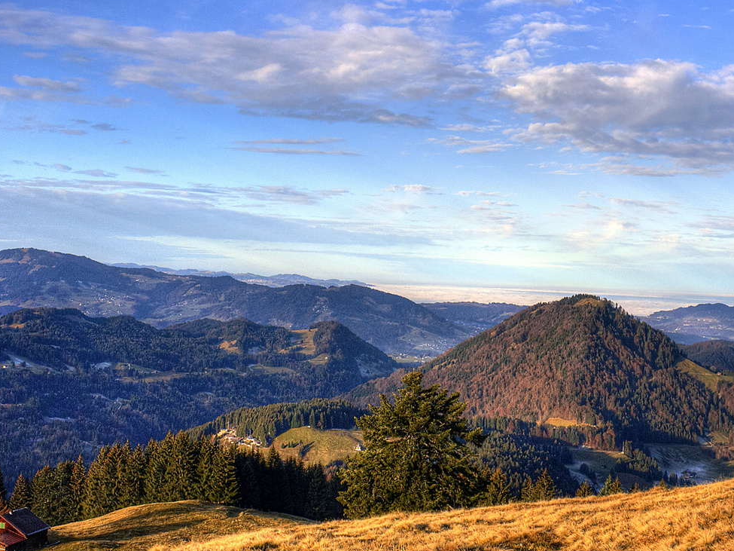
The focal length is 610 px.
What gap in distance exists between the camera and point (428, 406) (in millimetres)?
58506

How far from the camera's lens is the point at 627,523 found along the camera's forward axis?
3164cm

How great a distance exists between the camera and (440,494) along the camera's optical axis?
58154mm

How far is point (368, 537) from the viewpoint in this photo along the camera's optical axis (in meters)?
32.8

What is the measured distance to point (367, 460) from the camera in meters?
60.3

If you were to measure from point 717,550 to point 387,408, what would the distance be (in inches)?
1458

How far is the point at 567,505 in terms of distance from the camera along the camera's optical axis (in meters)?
42.6

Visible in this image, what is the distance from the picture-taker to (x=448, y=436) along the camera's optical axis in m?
58.7

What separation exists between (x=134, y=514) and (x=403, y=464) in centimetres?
3528

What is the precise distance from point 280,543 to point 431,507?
2837 centimetres

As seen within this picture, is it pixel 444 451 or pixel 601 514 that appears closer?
pixel 601 514

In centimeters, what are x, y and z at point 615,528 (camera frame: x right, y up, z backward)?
(1213, -1248, -3065)

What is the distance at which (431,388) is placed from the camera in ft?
197

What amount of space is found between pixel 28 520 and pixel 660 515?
64.4 m

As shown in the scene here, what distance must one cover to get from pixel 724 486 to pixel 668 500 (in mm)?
7825

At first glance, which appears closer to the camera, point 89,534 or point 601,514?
point 601,514

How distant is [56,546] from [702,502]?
54.2m

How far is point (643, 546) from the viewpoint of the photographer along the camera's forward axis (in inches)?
1057

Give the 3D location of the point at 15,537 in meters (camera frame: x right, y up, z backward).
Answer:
(-37.02, -27.95, -66.51)

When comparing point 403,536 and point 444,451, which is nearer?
point 403,536

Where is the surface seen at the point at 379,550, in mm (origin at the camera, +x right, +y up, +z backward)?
(550, -12160, -27624)
